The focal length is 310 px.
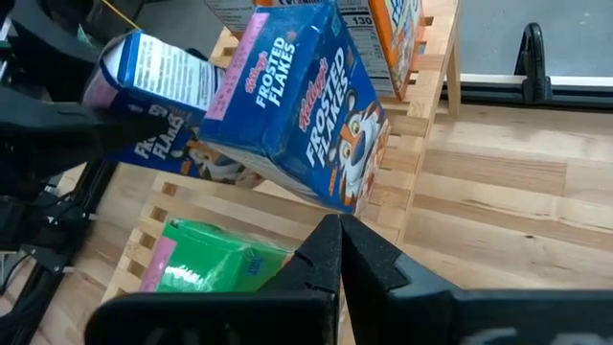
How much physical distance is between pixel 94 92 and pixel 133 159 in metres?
0.043

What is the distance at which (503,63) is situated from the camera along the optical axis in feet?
3.927

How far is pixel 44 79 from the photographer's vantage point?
0.181 metres

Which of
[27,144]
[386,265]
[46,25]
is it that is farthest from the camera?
[46,25]

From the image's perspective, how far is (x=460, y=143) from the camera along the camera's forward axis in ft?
1.221

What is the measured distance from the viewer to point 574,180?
0.311 metres

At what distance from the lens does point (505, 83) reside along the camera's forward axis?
360mm

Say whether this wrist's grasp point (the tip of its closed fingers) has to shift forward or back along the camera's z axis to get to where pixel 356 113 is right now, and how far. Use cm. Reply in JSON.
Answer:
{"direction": "forward", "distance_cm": 6.2}

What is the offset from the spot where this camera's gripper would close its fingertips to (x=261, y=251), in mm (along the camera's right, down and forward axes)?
(-29, 10, 3)

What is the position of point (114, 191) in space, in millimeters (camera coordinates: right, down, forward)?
(-408, 38, 637)

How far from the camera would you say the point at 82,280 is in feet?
1.907

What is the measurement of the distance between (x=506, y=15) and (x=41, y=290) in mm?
1709

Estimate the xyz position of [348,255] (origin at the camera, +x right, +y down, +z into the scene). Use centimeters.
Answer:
(1.0, 2.3, 8.6)

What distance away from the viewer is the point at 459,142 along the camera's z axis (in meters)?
0.373

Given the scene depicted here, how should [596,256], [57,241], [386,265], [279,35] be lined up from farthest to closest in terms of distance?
[57,241], [596,256], [279,35], [386,265]

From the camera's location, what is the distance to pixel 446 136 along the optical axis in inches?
15.01

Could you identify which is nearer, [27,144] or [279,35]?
[279,35]

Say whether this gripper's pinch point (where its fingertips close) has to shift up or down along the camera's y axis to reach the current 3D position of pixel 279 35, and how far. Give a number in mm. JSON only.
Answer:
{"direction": "up", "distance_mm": 76}

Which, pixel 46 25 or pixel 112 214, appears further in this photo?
pixel 112 214

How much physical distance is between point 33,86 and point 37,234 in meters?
0.525

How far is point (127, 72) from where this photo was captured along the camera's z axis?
154 mm

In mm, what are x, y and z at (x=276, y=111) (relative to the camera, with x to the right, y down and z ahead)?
(-14, -23, 119)

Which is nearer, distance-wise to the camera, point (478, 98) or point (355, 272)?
point (355, 272)

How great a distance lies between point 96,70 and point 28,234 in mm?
569

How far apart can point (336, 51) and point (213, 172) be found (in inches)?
4.89

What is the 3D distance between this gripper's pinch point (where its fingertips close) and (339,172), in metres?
0.064
